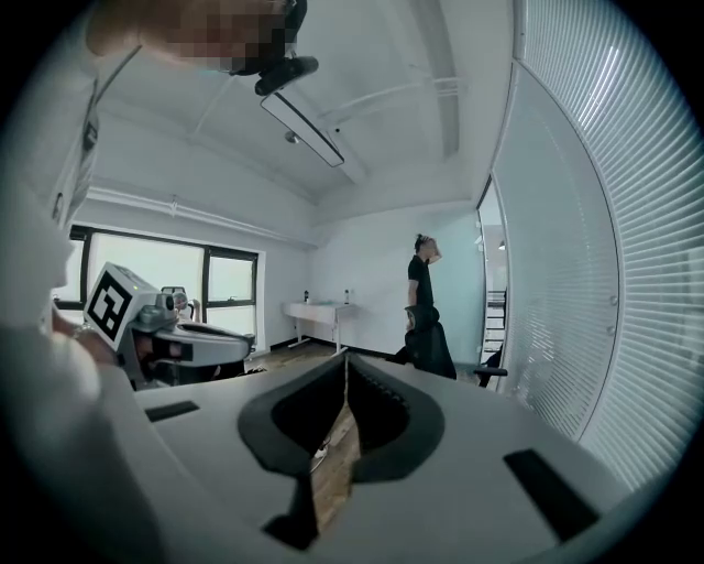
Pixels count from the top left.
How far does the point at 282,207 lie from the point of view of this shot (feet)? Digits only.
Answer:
9.3
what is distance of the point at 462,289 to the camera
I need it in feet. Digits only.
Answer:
6.9
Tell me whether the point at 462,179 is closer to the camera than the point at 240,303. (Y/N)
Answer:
Y
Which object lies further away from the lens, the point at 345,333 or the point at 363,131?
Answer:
point at 345,333
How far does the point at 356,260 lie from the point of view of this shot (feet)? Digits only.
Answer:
9.8
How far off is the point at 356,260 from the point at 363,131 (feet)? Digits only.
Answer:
6.9
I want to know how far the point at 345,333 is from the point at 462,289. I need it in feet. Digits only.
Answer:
7.0
